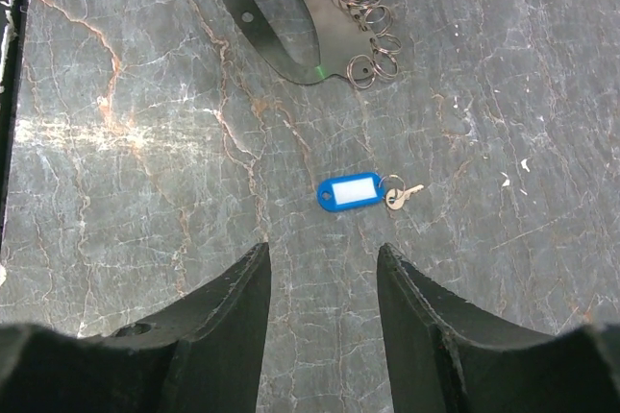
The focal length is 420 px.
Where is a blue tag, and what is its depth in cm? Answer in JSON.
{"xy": [348, 192], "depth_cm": 27.8}
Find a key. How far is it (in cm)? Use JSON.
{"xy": [396, 197], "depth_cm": 29.3}
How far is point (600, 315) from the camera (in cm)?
33.6
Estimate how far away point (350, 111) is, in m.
0.29
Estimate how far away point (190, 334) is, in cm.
7.0
